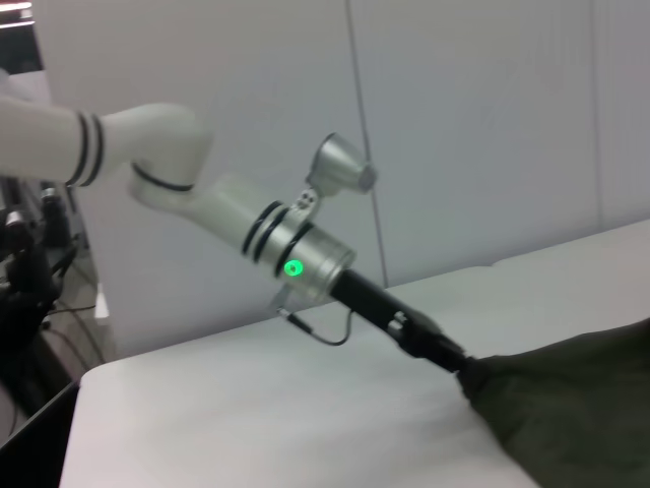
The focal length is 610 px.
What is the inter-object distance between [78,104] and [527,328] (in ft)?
1.926

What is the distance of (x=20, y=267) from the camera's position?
1.431 metres

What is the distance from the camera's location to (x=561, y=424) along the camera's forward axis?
0.498 meters

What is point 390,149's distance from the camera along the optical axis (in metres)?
0.863

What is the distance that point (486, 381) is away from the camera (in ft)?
1.887

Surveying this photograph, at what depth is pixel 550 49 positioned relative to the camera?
2.939 ft

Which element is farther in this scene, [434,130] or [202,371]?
[434,130]

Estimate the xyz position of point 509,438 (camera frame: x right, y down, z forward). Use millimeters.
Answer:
(142, 153, 496)

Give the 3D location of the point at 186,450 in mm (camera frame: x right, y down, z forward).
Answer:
(-133, 188, 571)

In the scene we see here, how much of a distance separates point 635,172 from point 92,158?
83.8 centimetres

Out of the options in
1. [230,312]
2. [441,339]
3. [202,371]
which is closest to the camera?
[441,339]

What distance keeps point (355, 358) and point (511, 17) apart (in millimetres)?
528

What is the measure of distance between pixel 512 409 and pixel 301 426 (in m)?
0.191

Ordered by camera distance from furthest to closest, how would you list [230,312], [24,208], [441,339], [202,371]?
[24,208], [230,312], [202,371], [441,339]

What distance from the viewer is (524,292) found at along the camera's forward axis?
0.797 metres

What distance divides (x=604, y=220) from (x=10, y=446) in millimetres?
876

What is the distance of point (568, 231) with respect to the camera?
0.974m

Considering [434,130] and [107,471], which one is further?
[434,130]

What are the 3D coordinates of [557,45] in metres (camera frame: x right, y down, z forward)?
(0.326, -0.291, 0.897)

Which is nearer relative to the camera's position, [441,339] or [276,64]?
[441,339]

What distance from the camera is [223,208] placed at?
0.526 metres

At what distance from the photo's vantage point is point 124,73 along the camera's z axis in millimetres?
749

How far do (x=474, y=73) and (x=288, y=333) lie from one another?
44.5 centimetres
